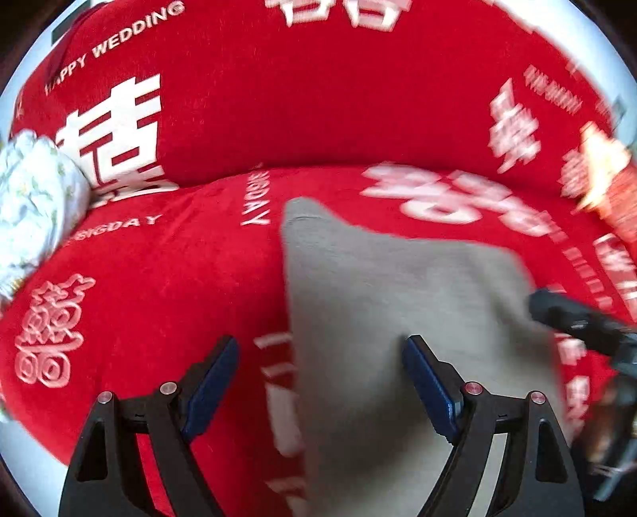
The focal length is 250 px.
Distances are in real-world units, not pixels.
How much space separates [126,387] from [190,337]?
88mm

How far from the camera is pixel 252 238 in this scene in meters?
0.27

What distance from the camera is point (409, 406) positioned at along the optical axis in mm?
98

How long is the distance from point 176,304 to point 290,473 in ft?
0.58

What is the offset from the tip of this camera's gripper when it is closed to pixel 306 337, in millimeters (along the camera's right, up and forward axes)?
(-7, -1, -1)

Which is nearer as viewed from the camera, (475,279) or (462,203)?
(475,279)

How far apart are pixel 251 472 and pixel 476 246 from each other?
252 millimetres

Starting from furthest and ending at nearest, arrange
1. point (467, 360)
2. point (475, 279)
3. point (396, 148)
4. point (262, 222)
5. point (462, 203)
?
1. point (396, 148)
2. point (462, 203)
3. point (262, 222)
4. point (475, 279)
5. point (467, 360)

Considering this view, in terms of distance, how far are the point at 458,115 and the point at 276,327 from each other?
466mm

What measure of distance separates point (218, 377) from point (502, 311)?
17.8 centimetres

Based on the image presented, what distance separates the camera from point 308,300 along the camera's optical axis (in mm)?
140

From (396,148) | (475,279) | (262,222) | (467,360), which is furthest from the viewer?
(396,148)

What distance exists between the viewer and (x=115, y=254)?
0.885 ft

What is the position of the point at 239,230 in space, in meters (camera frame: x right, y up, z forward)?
(-0.097, 0.050, 0.281)

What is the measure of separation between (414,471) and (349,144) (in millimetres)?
437

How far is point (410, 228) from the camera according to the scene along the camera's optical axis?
0.903ft

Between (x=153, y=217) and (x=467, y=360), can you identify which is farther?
(x=153, y=217)

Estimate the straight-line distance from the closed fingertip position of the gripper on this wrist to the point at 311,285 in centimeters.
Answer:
3.0

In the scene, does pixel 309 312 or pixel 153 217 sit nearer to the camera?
pixel 309 312

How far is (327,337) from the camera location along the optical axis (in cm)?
12.5

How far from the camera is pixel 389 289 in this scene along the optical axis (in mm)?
141

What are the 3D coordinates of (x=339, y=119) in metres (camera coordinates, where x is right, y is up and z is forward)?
(0.030, 0.251, 0.346)

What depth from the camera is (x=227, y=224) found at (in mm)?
295

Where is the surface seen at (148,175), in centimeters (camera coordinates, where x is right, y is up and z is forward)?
(-33.8, 19.0, 36.6)

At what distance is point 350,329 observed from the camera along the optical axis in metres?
0.12

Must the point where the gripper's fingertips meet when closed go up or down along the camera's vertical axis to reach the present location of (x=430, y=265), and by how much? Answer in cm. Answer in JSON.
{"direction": "up", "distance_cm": 3.9}

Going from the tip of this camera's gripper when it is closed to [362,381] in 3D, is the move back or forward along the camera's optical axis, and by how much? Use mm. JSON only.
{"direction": "back", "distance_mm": 23}
